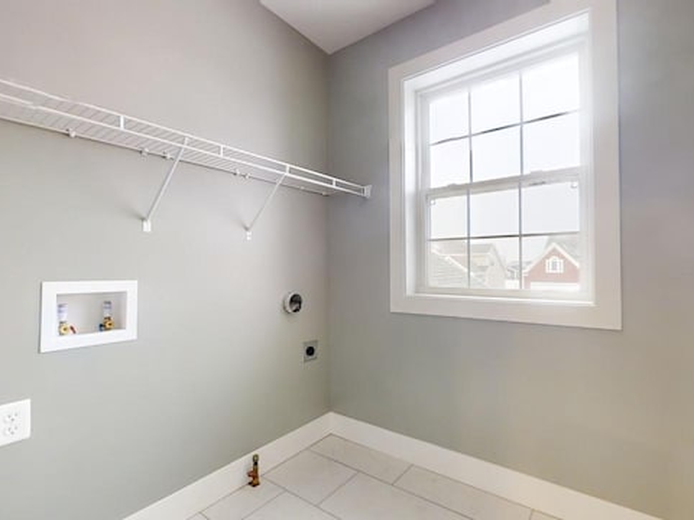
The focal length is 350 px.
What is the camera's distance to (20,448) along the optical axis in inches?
48.8

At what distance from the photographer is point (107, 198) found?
4.62 feet

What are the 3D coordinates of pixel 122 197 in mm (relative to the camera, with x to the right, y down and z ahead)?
(-827, -237, 1441)

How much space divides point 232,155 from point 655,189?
5.99ft

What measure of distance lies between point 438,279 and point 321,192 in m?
0.90

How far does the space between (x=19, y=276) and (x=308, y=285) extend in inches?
48.2

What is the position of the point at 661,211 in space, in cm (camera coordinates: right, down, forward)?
(118, -18, 117)

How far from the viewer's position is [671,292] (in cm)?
114

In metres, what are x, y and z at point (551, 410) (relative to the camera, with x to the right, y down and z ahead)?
(0.90, 0.66, 1.42)

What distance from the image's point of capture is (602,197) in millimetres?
1286

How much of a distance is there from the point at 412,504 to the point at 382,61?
2307 mm

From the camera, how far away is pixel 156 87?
1.54m

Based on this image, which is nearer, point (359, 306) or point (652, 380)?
point (652, 380)

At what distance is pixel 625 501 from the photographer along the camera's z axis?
4.06 ft

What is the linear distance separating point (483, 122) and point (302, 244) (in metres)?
1.23

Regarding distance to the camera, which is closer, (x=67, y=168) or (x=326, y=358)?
(x=67, y=168)

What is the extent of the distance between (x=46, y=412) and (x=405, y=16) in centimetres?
234

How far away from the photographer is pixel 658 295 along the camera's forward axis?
46.0 inches

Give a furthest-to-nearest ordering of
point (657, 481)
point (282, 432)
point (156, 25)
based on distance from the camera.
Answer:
point (282, 432) > point (156, 25) > point (657, 481)

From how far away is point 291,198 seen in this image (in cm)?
206

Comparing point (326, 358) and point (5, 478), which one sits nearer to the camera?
point (5, 478)

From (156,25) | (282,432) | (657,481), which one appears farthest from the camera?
(282,432)

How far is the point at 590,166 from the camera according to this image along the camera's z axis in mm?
1368
